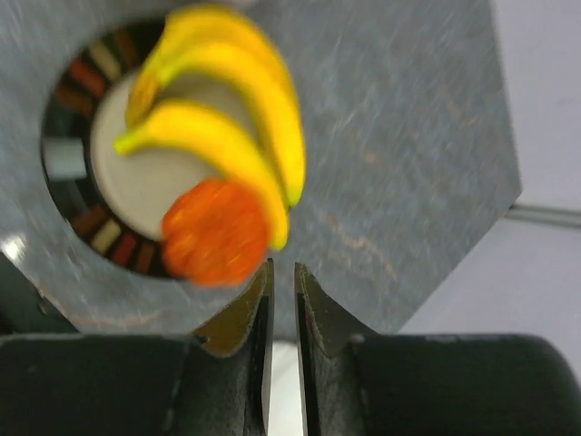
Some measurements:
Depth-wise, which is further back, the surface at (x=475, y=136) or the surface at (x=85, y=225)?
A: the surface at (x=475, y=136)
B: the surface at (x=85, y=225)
A: the surface at (x=475, y=136)
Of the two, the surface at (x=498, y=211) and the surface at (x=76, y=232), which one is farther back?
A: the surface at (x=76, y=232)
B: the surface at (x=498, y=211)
B: the surface at (x=498, y=211)
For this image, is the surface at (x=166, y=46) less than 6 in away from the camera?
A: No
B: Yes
A: No
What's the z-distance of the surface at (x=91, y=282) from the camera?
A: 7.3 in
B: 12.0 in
B: 12.0 in
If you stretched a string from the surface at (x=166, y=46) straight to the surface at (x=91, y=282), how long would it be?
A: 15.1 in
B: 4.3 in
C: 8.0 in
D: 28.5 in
C: 8.0 in
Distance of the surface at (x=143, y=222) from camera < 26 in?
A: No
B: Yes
B: Yes
